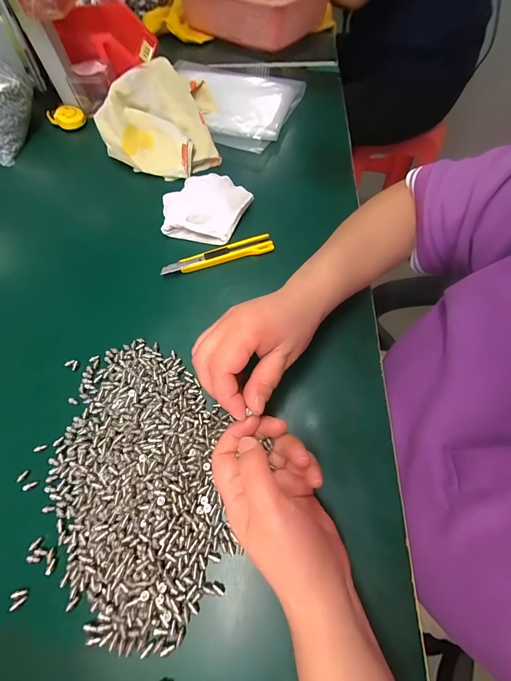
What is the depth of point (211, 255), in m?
0.335
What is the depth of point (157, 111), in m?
0.368
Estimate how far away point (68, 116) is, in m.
0.454
